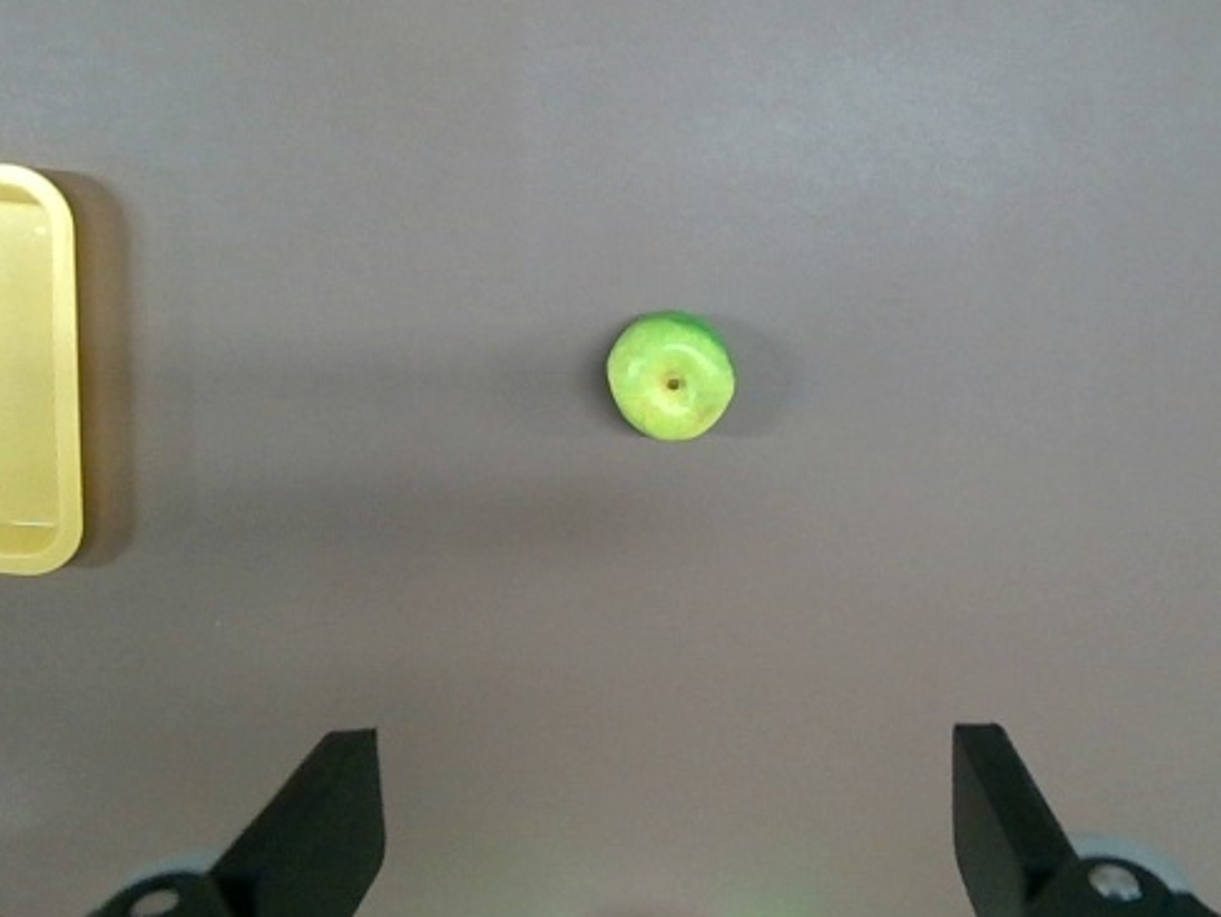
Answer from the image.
[INFO] the apple at pixel <672, 380> span across (mm): 79
[INFO] distance from camera to the tray at pixel <3, 511> (mm): 652
[INFO] measured distance the apple at pixel <672, 380> to the tray at pixel <3, 511> (mm): 469
